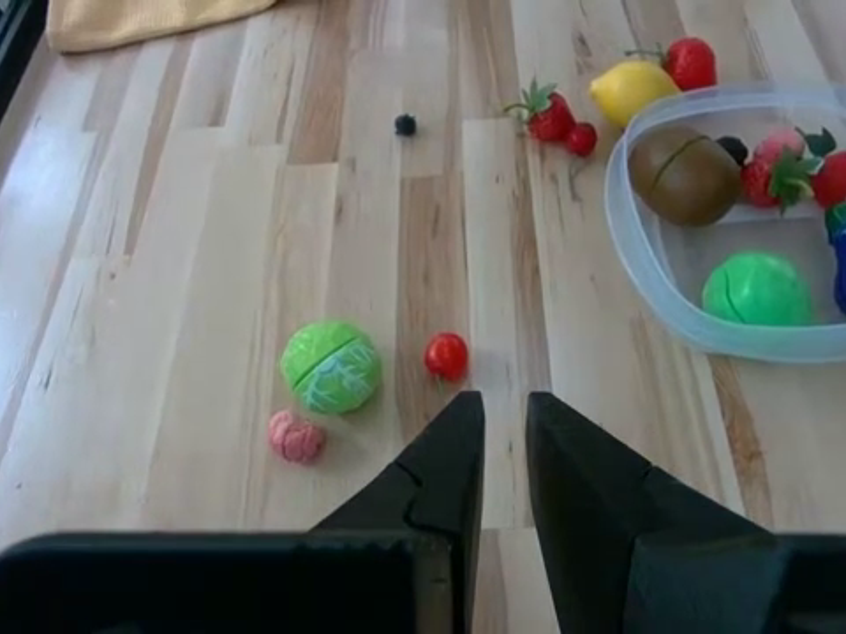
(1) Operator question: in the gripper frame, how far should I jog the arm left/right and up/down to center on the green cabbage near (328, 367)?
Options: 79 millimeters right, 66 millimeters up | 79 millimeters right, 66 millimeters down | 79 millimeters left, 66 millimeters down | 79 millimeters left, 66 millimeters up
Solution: 79 millimeters left, 66 millimeters down
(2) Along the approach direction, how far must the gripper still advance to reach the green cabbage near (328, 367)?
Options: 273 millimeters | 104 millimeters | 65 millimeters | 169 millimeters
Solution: 169 millimeters
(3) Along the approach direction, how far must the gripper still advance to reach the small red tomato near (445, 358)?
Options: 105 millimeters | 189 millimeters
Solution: 189 millimeters
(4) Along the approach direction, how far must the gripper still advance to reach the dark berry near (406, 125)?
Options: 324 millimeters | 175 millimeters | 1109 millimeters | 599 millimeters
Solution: 324 millimeters
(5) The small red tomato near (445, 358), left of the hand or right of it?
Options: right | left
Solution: left
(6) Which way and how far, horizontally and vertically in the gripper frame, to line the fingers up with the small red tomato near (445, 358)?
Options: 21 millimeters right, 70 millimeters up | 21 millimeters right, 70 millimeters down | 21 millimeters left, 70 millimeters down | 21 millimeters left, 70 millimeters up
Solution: 21 millimeters left, 70 millimeters down
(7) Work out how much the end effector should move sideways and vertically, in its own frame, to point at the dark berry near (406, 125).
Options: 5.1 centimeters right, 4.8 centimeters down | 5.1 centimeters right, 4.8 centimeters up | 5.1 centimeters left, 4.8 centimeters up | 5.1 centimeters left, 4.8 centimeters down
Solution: 5.1 centimeters left, 4.8 centimeters up
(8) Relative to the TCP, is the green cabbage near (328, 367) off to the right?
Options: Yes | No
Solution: No
